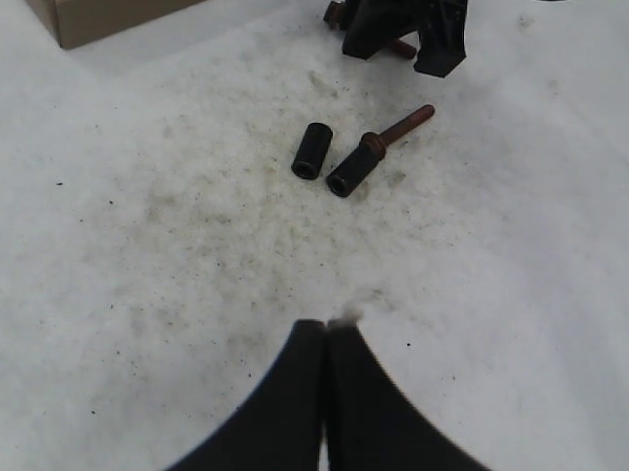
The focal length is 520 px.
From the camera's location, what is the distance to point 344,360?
96mm

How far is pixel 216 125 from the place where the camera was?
32.2cm

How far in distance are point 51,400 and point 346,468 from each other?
0.217 meters

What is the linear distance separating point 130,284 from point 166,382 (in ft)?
0.174

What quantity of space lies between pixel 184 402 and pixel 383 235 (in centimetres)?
15.0

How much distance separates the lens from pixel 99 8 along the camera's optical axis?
0.301 metres

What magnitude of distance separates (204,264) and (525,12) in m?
0.366

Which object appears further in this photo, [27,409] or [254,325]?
[254,325]

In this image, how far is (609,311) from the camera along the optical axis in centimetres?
35.0

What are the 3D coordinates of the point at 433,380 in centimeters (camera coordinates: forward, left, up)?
(29.7, -6.7, -8.1)

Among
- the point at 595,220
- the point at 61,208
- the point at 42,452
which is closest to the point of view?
the point at 42,452

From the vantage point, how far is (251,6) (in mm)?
368

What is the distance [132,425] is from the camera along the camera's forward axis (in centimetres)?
24.8

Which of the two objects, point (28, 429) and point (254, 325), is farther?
point (254, 325)

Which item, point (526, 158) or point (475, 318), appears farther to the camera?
point (526, 158)

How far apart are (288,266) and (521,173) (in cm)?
19.3

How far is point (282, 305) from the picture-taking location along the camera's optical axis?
0.950ft

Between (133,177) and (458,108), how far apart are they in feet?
0.779

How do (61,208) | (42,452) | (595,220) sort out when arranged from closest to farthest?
1. (42,452)
2. (61,208)
3. (595,220)

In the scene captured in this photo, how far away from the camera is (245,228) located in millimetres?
301

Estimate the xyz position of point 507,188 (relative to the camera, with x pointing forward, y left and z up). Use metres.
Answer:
(0.368, -0.137, 0.034)

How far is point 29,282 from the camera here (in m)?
0.258

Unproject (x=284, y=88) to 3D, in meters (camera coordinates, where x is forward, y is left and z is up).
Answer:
(0.348, 0.021, 0.100)
